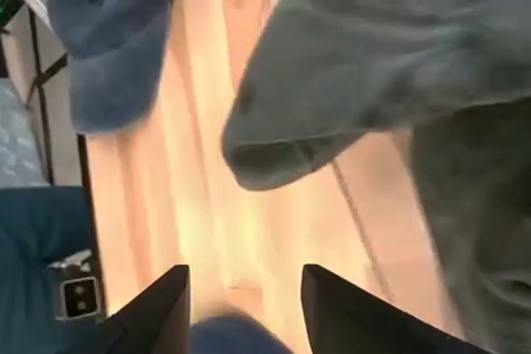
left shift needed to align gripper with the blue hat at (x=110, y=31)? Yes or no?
yes
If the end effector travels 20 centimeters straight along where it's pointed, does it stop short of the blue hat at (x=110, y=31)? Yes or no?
yes
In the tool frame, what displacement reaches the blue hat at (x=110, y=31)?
left: 10.8 centimeters, up: 9.1 centimeters, forward: 30.9 centimeters
